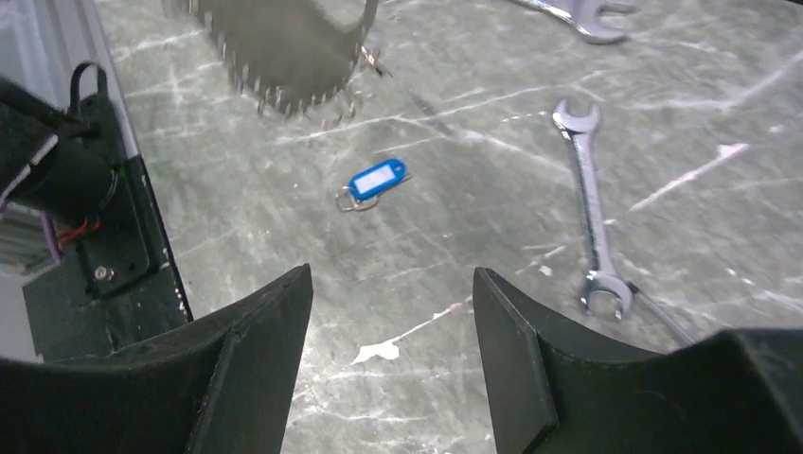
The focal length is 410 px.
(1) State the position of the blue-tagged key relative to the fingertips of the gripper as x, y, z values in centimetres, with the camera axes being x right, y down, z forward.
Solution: (-2.1, -5.5, 17.9)
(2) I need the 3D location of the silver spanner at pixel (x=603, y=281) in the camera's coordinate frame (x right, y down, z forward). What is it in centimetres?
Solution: (13.3, 3.8, 27.9)
